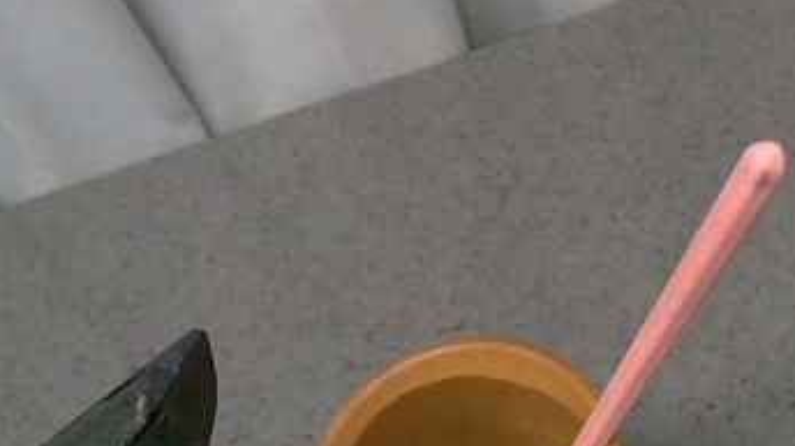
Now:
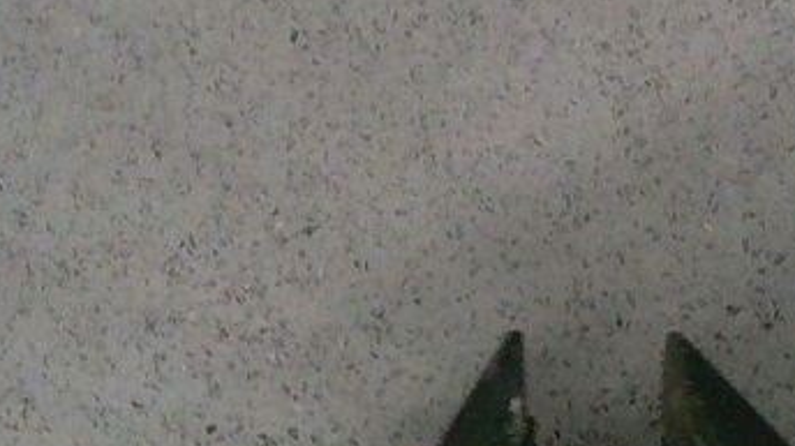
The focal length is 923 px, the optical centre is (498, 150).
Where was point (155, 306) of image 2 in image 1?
[355, 356]
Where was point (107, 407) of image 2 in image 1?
[313, 410]
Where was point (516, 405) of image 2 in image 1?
on the gripper
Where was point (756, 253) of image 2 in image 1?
[730, 376]
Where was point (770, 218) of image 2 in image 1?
[742, 358]
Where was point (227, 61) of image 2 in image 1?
[426, 225]
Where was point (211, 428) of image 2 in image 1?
hidden
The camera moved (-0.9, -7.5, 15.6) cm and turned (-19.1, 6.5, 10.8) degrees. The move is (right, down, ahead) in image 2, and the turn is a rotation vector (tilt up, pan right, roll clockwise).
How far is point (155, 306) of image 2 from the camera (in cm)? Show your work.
In image 1: (355, 356)
Lens distortion: small
With the camera's turn undone = (355, 356) rotated by (19.1, -6.5, -10.8) degrees = (262, 80)
Shift in y = 80 − 306 = -226 px
Pixels from centre = 80 − 150 = -70 px
Depth = (focal length × move down − pixels from centre × move ahead) / shift = (923 × (-7.5) − (-70) × 15.6) / (-226) = (-6922.5 − (-1092)) / (-226) = -5830.5 / (-226) = 25.8 cm
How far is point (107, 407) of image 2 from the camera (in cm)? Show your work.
In image 1: (313, 410)
Lens distortion: small
With the camera's turn undone = (313, 410) rotated by (19.1, -6.5, -10.8) degrees = (234, 139)
Shift in y = 139 − 407 = -268 px
Pixels from centre = 139 − 150 = -11 px
Depth = (focal length × move down − pixels from centre × move ahead) / shift = (923 × (-7.5) − (-11) × 15.6) / (-268) = (-6922.5 − (-171.6)) / (-268) = -6750.9 / (-268) = 25.2 cm
